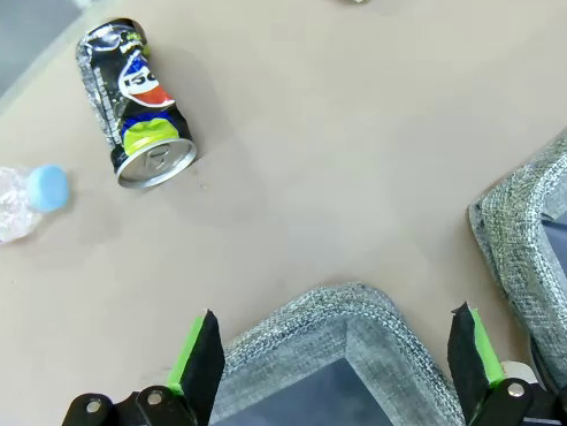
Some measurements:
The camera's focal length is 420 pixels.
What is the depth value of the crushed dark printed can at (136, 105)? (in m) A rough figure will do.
approximately 0.23 metres
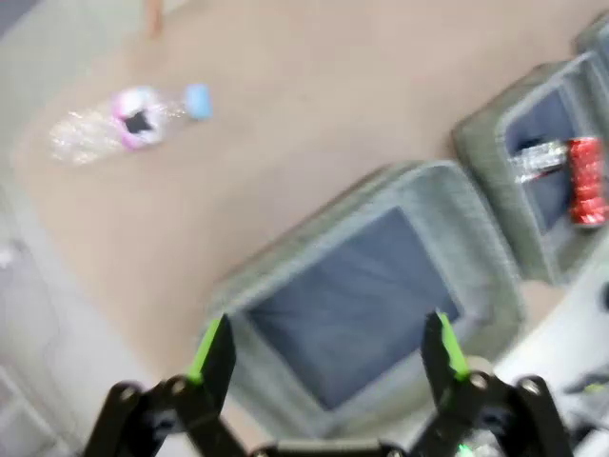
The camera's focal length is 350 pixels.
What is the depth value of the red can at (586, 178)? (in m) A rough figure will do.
approximately 0.36 metres
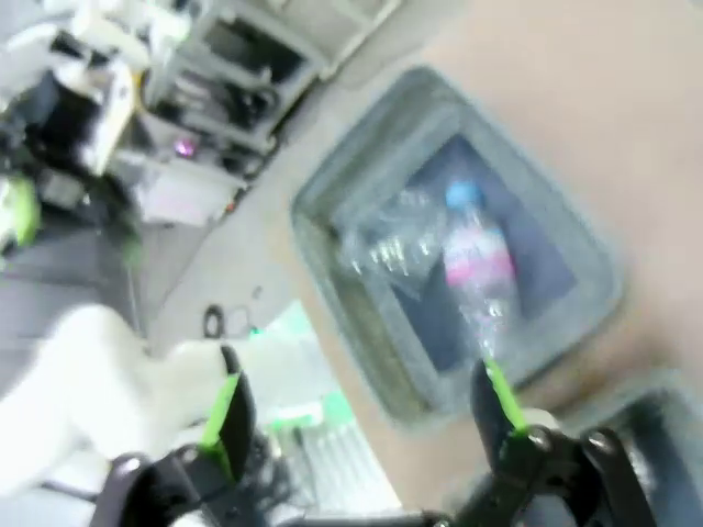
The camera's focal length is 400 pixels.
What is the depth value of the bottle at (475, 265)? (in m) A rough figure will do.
approximately 0.31 metres
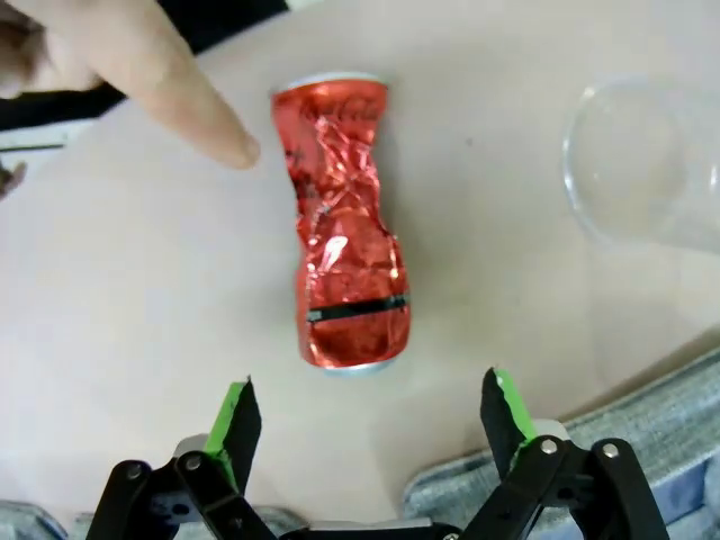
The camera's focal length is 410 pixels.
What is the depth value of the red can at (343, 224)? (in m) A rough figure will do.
approximately 0.16 metres
